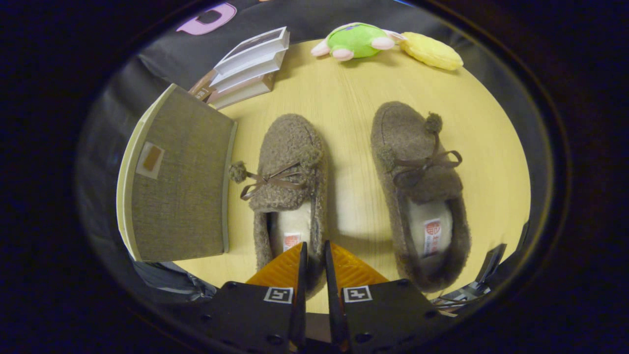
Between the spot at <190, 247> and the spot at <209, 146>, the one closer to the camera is the spot at <190, 247>.
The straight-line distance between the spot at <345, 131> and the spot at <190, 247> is 285 mm.
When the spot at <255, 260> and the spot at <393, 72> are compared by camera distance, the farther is the spot at <393, 72>.
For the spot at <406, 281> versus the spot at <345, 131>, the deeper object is the spot at <345, 131>.
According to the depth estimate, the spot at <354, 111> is 217 mm from the camera.
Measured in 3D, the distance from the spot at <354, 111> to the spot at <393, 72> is 167 mm.
